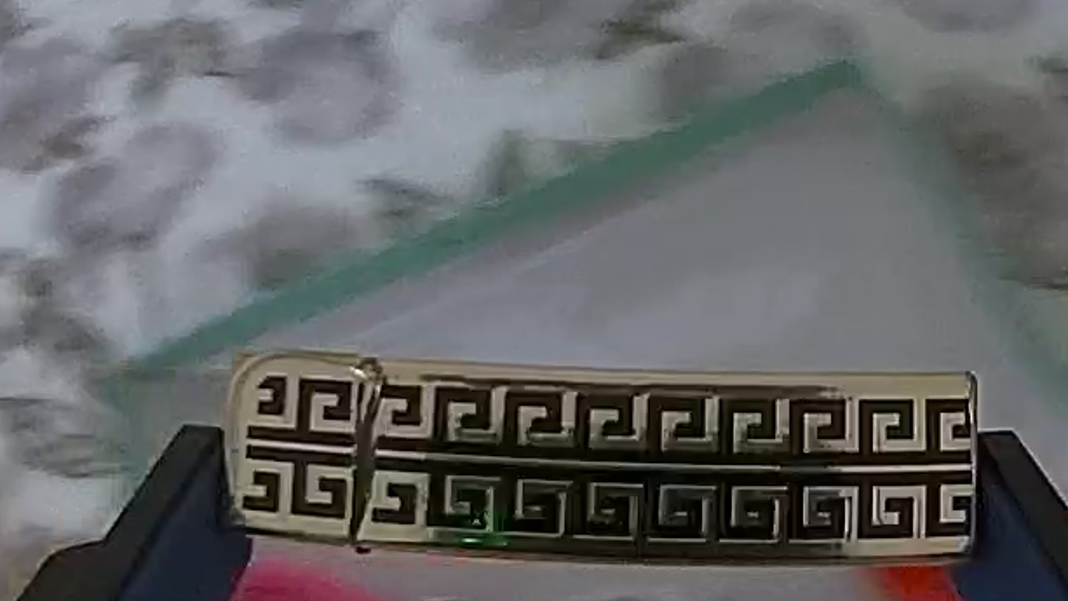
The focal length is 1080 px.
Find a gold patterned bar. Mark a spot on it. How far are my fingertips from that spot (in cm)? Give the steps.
Where the fingertips would meet: pixel (594, 444), depth ~ 12.9 cm
Gold patterned bar: pixel (600, 465), depth ~ 10.5 cm
Ahead = object depth - fingertip depth = 10.5 - 12.9 = -2.4 cm
Right of the fingertips ~ 0.0 cm
Down from the fingertips ~ -0.5 cm
Total distance = sqrt(ahead**2 + right**2 + down**2) = sqrt((-2.4)**2 + 0.0**2 + (-0.5)**2) = 2.5 cm
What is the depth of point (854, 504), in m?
0.102
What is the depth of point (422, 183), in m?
0.331
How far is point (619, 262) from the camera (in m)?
0.301
